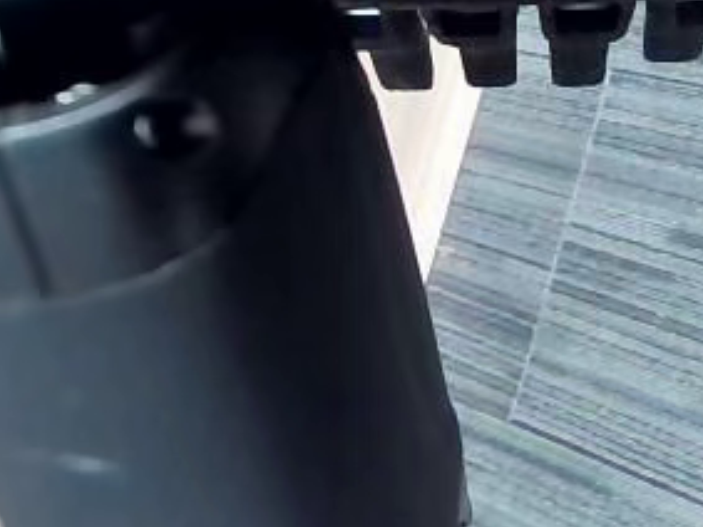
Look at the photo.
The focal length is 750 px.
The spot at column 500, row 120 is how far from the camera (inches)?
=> 26.9
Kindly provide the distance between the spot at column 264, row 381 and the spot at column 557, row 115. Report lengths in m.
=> 0.639
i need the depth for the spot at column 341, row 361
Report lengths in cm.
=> 6.2
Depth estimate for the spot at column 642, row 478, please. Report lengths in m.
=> 0.602
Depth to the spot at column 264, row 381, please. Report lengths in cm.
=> 5.7
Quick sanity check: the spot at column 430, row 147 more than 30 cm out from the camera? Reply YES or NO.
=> YES.
